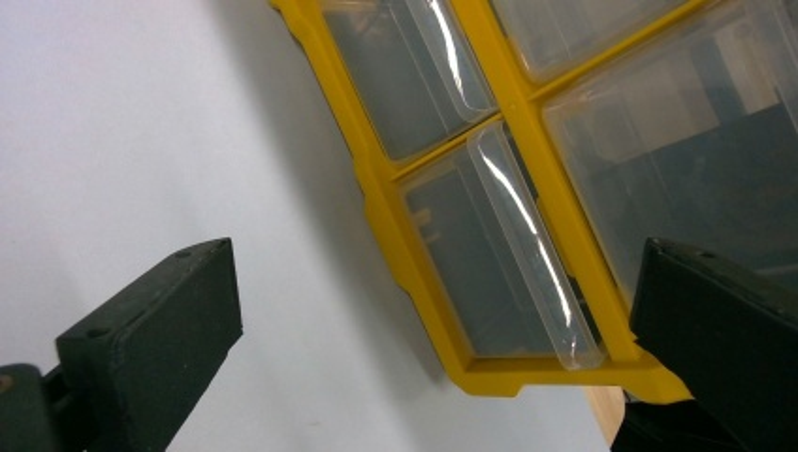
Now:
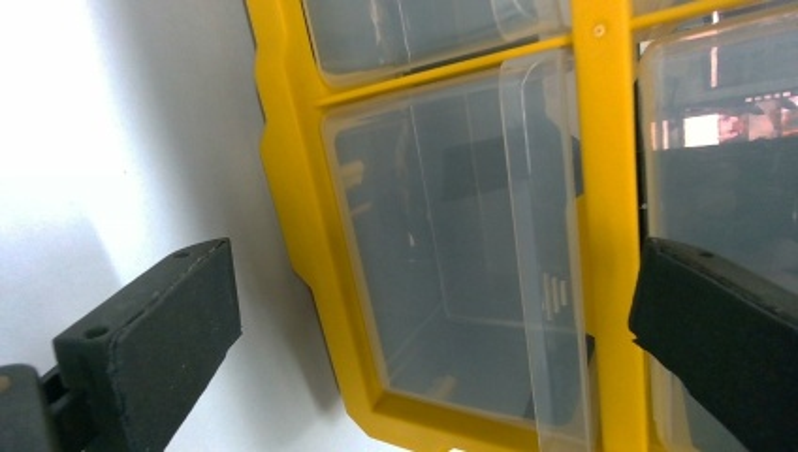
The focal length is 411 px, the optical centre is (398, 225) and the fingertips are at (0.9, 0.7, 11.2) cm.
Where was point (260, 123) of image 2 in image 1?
[362, 197]
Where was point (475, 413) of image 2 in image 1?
[533, 358]
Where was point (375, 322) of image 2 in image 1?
[455, 311]
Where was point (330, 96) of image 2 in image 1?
[396, 174]
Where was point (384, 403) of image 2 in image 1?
[474, 366]
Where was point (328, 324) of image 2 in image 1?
[426, 319]
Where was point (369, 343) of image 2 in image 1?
[455, 326]
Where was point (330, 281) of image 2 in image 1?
[421, 289]
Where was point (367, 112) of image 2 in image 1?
[419, 177]
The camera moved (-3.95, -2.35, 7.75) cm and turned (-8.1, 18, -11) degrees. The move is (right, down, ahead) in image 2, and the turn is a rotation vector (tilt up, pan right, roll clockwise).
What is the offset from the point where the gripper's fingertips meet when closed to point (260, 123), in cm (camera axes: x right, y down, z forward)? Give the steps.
Same point in image 1: (362, 197)
Lens distortion: small
Corrected for the turn = (362, 197) rotated by (8.1, -18, 11) degrees = (235, 112)
Disparity in x = 235 - 260 = -25 px
Pixels from centre = 235 - 398 = -163 px
Depth = (focal length × move right - pixels from centre × move ahead) / disparity = (411 × (-3.95) - (-163) × 7.75) / (-25) = (-1623.45 - (-1263.25)) / (-25) = -360.2 / (-25) = 14.4 cm
Right of the camera = (x - centre x) × depth / focal length = (260 - 398) × 14.4 / 411 = -4.8 cm
Down from the camera = (y - centre y) × depth / focal length = (123 - 225) × 14.4 / 411 = -3.6 cm
Offset = (right, down, depth) - fingertips = (-4.8, -3.6, 14.4) - (0.9, 0.7, 11.2) = (-5.7, -4.3, 3.2) cm
Between the fingers? no
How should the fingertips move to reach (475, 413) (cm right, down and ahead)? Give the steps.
Same point in image 1: (533, 358)
Lens distortion: small
Corrected for the turn = (533, 358) rotated by (8.1, -18, 11) degrees = (378, 301)
Disparity in y = 301 - 413 = -112 px
Pixels from centre = 301 - 225 = 76 px
Depth = (focal length × move down - pixels from centre × move ahead) / disparity = (411 × (-2.35) - 76 × 7.75) / (-112) = (-965.85 - 589) / (-112) = -1554.85 / (-112) = 13.9 cm
Right of the camera = (x - centre x) × depth / focal length = (475 - 398) × 13.9 / 411 = 2.6 cm
Down from the camera = (y - centre y) × depth / focal length = (413 - 225) × 13.9 / 411 = 6.4 cm
Offset = (right, down, depth) - fingertips = (2.6, 6.4, 13.9) - (0.9, 0.7, 11.2) = (1.7, 5.7, 2.7) cm
Between the fingers? no
